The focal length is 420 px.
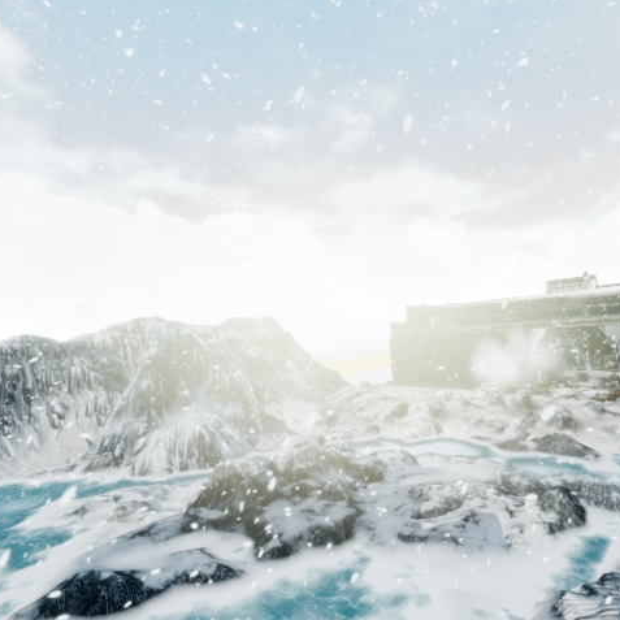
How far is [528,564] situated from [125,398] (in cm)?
1691

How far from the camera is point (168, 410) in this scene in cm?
1866

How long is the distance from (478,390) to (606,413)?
6525 mm

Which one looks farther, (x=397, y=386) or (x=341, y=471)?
(x=397, y=386)

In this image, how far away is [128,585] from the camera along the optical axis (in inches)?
288

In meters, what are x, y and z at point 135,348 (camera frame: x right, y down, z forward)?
(-9.49, 2.21, 23.61)

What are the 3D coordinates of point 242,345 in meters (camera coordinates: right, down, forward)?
(-3.98, 2.19, 25.45)

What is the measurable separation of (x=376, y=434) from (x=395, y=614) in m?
10.6

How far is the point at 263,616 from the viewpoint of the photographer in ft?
23.1

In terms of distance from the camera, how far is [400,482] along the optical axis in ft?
37.8

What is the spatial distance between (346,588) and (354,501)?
2.62 metres

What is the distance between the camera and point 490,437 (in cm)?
1513

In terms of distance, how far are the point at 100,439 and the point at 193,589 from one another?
1165 cm

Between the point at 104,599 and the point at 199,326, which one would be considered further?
the point at 199,326

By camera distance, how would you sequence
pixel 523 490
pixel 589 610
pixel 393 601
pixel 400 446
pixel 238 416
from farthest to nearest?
pixel 238 416, pixel 400 446, pixel 523 490, pixel 393 601, pixel 589 610

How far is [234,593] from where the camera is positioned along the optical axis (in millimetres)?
7470

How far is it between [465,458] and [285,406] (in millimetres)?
10182

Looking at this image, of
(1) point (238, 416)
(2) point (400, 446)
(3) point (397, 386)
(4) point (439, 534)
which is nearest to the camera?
(4) point (439, 534)

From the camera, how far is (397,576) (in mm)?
7485

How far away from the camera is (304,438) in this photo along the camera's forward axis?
54.5ft

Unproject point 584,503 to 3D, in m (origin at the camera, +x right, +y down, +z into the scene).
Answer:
(6.18, 4.38, 9.09)

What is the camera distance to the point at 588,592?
6254 mm

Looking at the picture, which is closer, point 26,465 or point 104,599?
point 104,599
